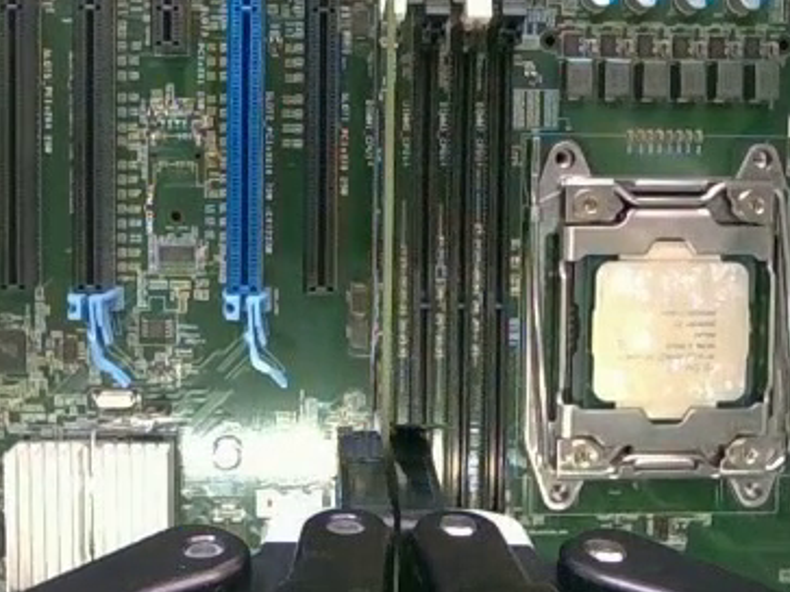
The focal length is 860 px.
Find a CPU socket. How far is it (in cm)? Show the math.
Location: (664, 373)
Edges: (664, 179), (664, 475)
Apparent span = 475 - 179 = 296 px
Real span: about 8.2 cm
Depth = focal length * real span / apparent span = 860 * 8.2 / 296 = 23.8 cm
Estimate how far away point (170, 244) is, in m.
0.236
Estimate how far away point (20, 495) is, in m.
0.227
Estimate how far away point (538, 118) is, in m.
0.237
